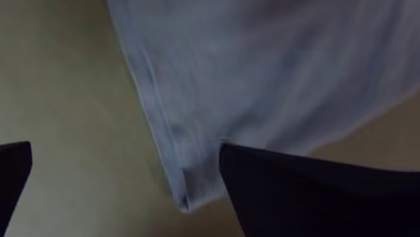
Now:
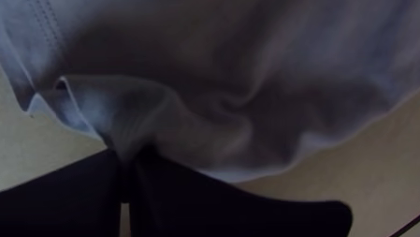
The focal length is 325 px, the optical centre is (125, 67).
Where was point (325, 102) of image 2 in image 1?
[340, 108]
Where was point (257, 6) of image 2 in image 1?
[295, 37]
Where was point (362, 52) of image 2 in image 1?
[361, 73]
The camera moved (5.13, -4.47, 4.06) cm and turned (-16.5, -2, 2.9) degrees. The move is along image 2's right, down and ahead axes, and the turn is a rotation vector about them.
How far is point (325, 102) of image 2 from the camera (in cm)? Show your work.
Match in image 1: (340, 108)
Lens distortion: too large to triangulate
Depth ≈ 12.2 cm
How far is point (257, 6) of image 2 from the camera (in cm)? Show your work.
Match in image 1: (295, 37)
Lens distortion: too large to triangulate
Depth ≈ 10.5 cm
